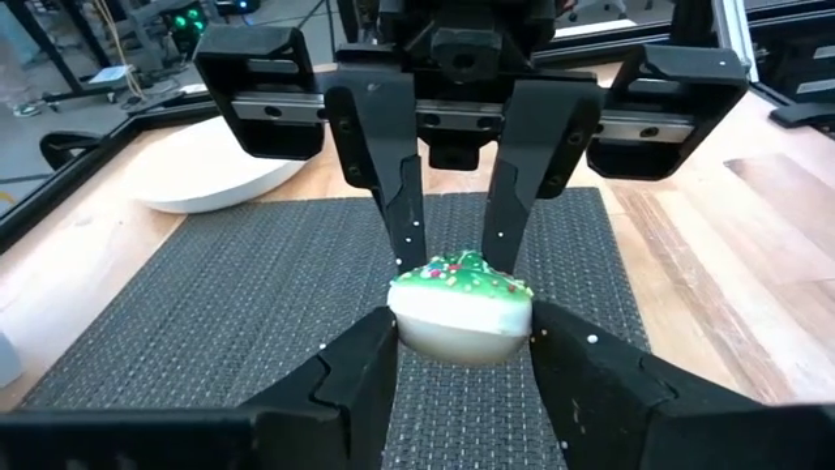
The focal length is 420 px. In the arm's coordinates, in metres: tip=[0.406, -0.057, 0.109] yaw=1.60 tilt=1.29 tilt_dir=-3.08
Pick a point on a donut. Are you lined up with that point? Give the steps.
Donut: at (459, 304)
Going straight down, the gripper lands at: (460, 313)
Error right in the image ≈ 0.001 m
Error up in the image ≈ -0.007 m (measured parallel to the ground, though from here the point appears above the landing spot)
Image right, in the arm's axes = (cos(yaw), sin(yaw)) = (cos(1.60), sin(1.60)) = (-0.029, 1.000)
Image up, in the arm's axes = (-sin(yaw), cos(yaw)) = (-1.000, -0.029)
Move = error right × image right + error up × image up = 0.001 × (-0.029, 1.000) + (-0.007) × (-1.000, -0.029) = (0.007, 0.001) m
Goal = tip + move = (0.406, -0.057) + (0.007, 0.001) = (0.413, -0.056) m
Length of the move = √(0.007² + 0.001²) = 0.007 m
Lined up (within 0.02 m)? 0.007 < 0.02, so yes
